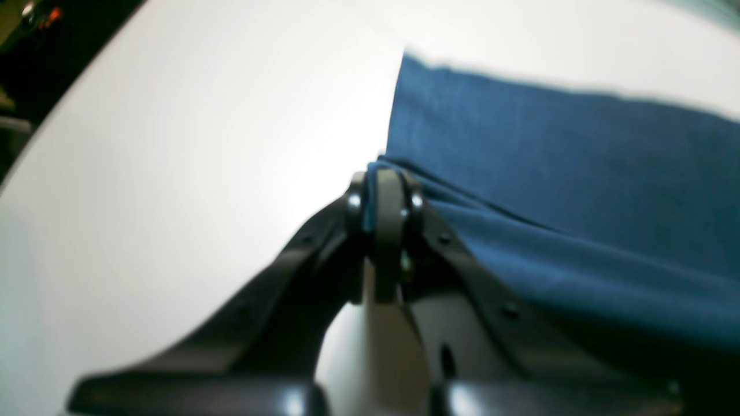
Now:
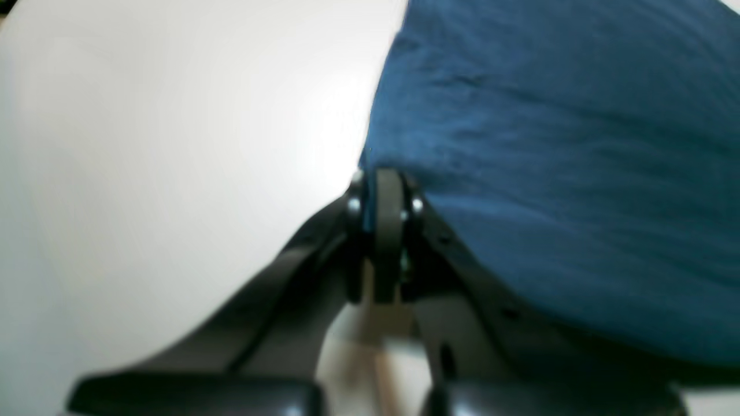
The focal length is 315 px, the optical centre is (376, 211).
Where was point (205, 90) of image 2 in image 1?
[209, 251]
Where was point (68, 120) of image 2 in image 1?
[78, 285]
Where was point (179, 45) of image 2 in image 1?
[188, 207]
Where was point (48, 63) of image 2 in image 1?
[67, 228]
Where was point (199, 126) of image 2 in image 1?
[201, 288]
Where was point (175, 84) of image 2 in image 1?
[182, 246]
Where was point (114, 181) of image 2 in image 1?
[115, 349]
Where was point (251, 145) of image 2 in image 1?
hidden
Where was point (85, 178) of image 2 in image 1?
[88, 346]
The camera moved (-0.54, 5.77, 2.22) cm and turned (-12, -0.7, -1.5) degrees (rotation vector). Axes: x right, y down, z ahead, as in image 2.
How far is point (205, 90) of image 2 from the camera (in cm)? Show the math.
Same point in image 1: (209, 251)
Lens distortion: small
Without the rotation = (209, 251) rotated by (12, 0.7, 1.5) degrees = (214, 180)
Parallax in y = 180 - 90 = 90 px
Pixels from centre = 180 - 211 = -31 px
Depth = (focal length * move down - pixels from centre * move ahead) / parallax = (315 * 5.77 - (-31) * 2.22) / 90 = (1817.55 - (-68.82)) / 90 = 1886.37 / 90 = 21.0 cm
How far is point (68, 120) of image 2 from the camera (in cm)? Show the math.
Same point in image 1: (78, 285)
Lens distortion: small
Without the rotation = (78, 285) rotated by (12, 0.7, 1.5) degrees = (91, 210)
Parallax in y = 210 - 120 = 90 px
Pixels from centre = 210 - 211 = -1 px
Depth = (focal length * move down - pixels from centre * move ahead) / parallax = (315 * 5.77 - (-1) * 2.22) / 90 = (1817.55 - (-2.22)) / 90 = 1819.77 / 90 = 20.2 cm
